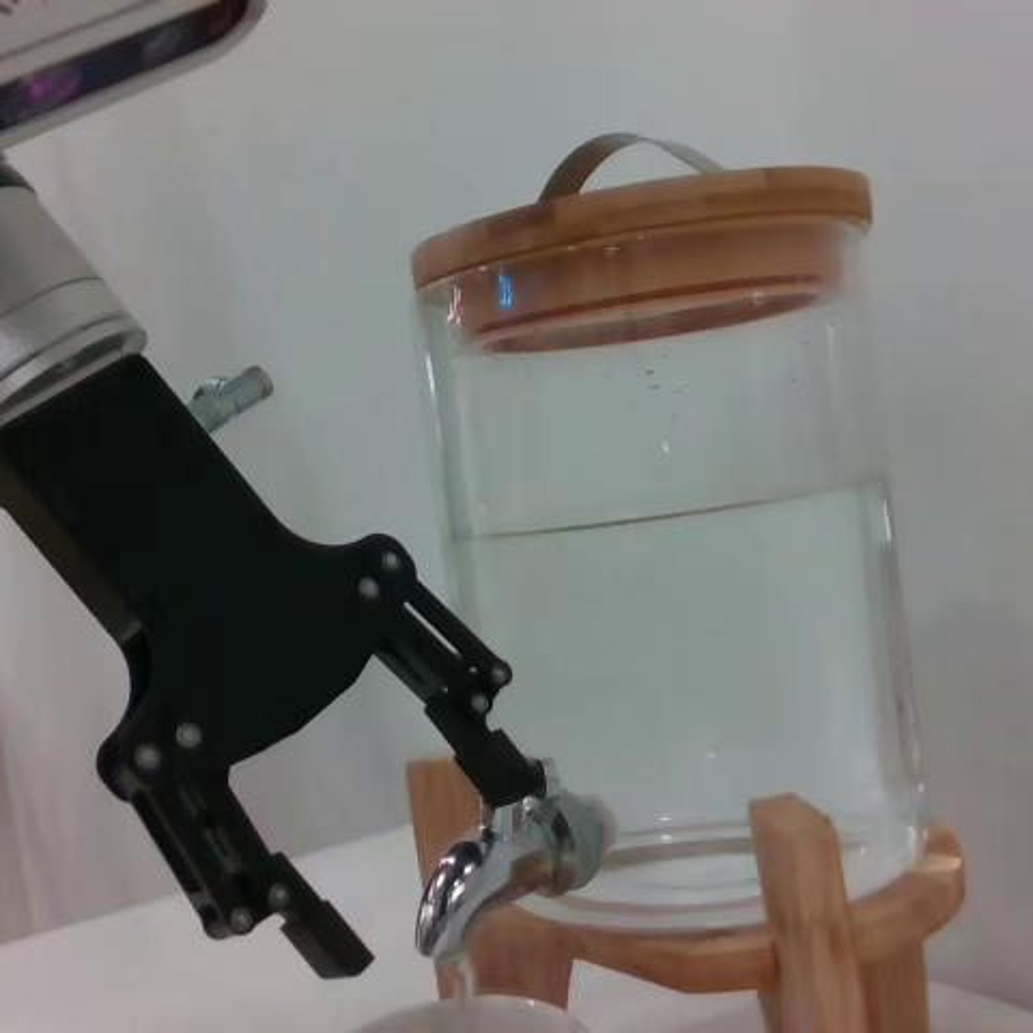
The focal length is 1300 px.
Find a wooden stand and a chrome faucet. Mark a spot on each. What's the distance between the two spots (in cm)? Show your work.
Wooden stand: pixel (799, 907), depth ≈ 36.1 cm
Chrome faucet: pixel (496, 853), depth ≈ 39.1 cm
Difference across the image ≈ 8.4 cm
Depth difference = 39.1 - 36.1 = 3.0 cm
Straight-line distance = √(difference across the image² + depth difference²) = √(8.4² + 3.0²) = 8.9 cm
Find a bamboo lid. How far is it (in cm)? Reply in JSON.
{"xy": [640, 246], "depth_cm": 37.9}
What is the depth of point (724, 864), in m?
0.39
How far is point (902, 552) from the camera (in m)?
0.57
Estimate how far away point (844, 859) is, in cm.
39.1
